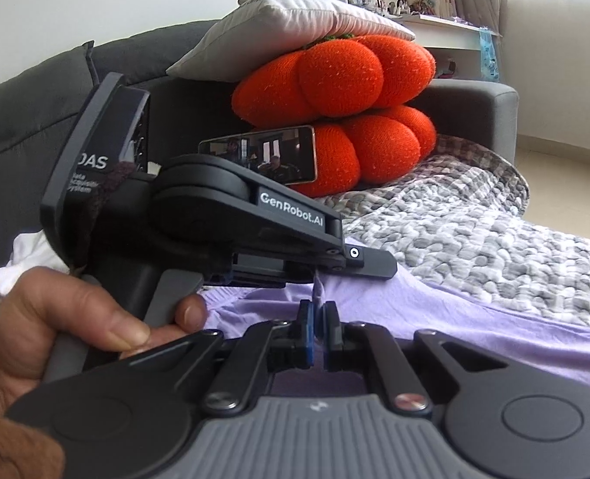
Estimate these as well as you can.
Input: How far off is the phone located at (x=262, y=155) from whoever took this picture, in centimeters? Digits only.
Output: 41.4
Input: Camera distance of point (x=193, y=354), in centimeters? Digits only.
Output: 7.4
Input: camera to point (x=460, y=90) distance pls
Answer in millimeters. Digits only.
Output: 499
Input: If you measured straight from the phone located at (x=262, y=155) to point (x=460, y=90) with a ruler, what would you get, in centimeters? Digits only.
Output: 39.7
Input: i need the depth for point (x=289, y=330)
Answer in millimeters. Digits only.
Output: 98
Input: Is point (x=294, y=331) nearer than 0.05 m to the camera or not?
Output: No
